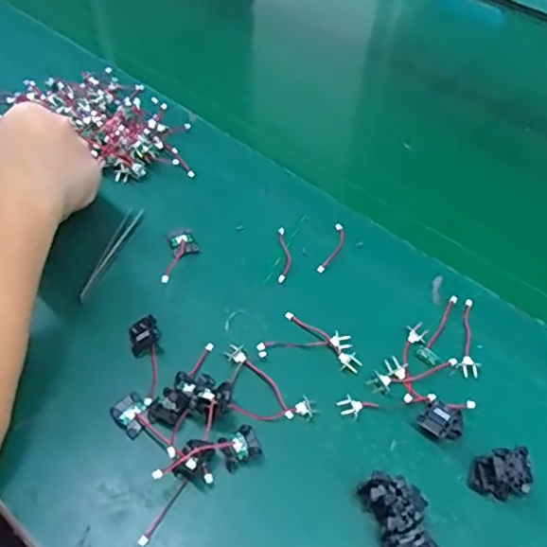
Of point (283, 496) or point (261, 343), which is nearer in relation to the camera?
point (283, 496)

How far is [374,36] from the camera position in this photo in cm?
251.0

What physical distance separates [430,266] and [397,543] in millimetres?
229

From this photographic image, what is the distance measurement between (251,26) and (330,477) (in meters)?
2.603

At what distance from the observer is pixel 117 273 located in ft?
1.483

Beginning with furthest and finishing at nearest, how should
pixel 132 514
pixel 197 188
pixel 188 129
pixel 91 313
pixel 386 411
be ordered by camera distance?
1. pixel 188 129
2. pixel 197 188
3. pixel 91 313
4. pixel 386 411
5. pixel 132 514

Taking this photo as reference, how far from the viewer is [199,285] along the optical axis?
0.449 m

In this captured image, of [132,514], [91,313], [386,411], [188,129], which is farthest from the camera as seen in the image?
[188,129]

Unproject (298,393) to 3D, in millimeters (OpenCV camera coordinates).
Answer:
(17, 81, 388)

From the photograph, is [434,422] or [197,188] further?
[197,188]

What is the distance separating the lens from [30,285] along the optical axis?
1.181ft

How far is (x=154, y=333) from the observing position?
15.95 inches

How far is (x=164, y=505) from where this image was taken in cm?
33.9

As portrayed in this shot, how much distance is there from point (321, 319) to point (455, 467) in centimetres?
13.6

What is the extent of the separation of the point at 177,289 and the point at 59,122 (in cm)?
15.5

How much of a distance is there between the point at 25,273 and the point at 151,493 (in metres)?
0.156

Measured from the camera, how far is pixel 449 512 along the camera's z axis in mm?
345

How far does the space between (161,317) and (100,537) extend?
0.155 metres

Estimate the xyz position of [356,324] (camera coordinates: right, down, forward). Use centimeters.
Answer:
(6.2, 3.8, 42.8)

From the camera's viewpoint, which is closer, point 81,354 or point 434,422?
point 434,422

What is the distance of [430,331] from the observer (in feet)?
1.390

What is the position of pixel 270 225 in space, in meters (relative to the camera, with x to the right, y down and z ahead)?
(-0.003, -0.041, 0.494)

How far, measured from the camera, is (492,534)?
337 millimetres
